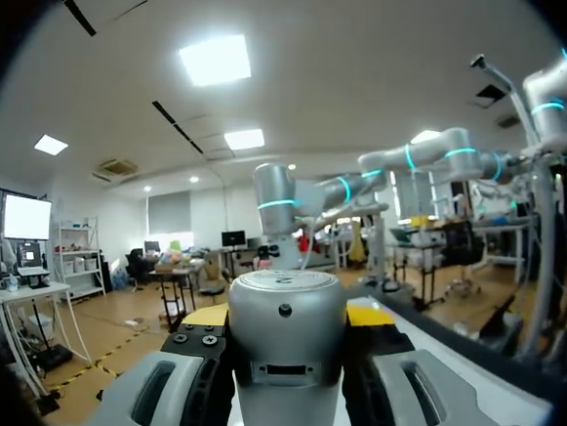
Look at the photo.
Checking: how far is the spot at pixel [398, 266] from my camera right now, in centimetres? Depth: 238.9 centimetres.
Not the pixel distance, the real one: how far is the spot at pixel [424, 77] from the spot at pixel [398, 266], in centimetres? Around 249.1 centimetres.
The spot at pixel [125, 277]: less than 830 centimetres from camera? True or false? True
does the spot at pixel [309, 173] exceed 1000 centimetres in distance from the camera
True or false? False
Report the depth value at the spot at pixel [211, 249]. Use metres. Estimated at 4.717 metres.
